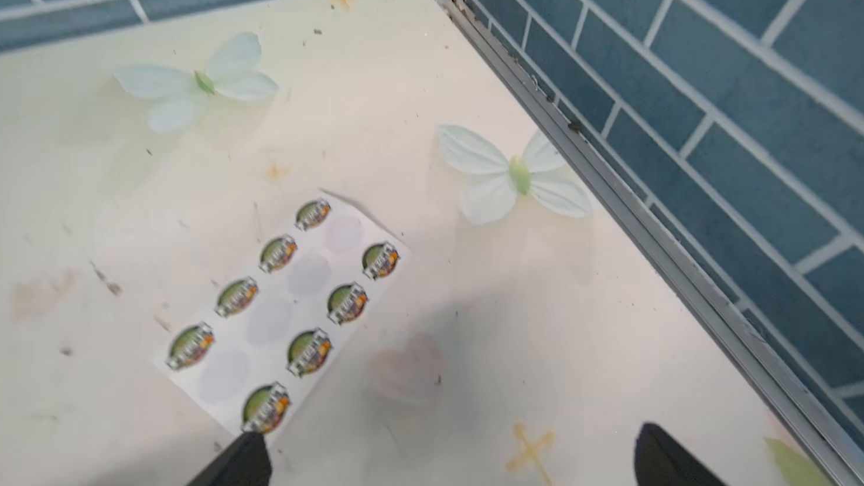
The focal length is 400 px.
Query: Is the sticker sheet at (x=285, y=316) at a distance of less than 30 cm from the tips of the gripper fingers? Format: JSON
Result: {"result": true}
